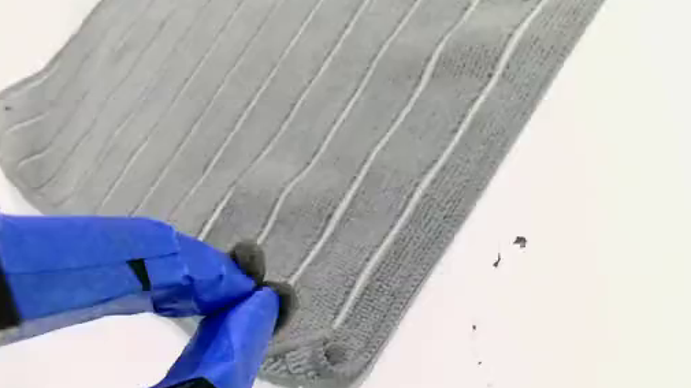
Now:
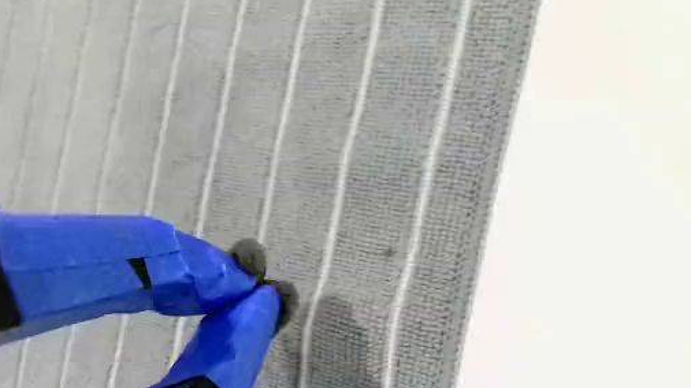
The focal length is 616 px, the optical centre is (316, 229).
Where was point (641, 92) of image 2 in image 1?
out of view
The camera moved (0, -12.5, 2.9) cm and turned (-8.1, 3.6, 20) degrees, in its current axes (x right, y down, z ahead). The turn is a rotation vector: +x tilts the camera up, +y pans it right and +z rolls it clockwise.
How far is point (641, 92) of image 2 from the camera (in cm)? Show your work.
Same point in image 1: out of view, so can't triangulate
Estimated depth ≈ 13.4 cm
